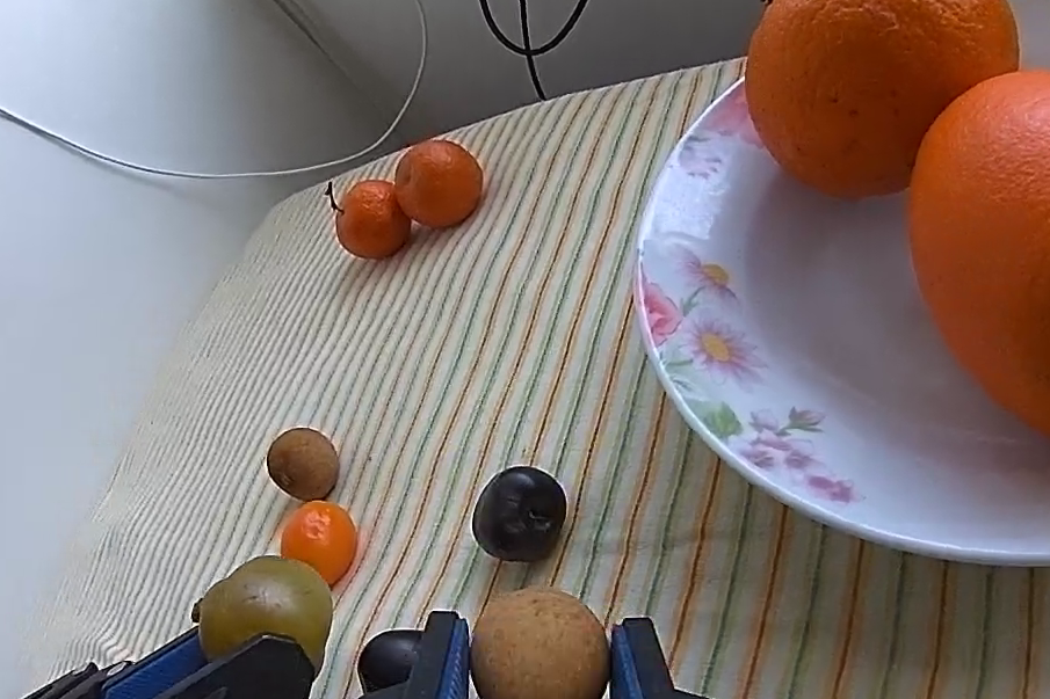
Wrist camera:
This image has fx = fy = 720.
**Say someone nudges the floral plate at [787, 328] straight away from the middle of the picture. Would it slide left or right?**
right

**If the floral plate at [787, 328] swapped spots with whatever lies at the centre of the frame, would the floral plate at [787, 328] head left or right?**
left

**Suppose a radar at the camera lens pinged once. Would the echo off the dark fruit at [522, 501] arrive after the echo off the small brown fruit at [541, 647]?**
yes

